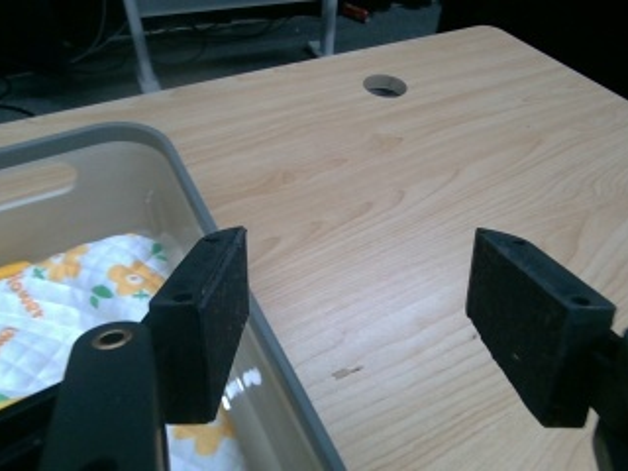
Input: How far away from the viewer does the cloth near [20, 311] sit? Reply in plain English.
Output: 22.7 centimeters.
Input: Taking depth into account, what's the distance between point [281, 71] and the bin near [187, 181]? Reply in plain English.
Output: Looks like 30.3 centimeters.
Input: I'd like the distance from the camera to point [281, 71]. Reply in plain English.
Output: 48.2 centimeters from the camera.
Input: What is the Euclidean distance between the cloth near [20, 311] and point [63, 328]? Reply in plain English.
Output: ~2.5 centimeters
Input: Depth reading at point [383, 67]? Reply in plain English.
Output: Close to 50.5 centimeters.
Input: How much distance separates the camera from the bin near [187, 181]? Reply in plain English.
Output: It's about 22.5 centimeters away.
